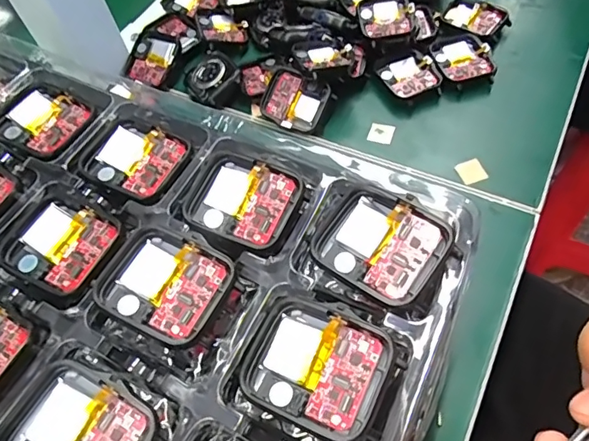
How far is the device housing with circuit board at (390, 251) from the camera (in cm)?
17.2
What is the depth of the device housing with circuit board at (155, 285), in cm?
17.4
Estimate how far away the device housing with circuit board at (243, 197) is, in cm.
19.6
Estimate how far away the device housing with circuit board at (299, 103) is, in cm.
32.5
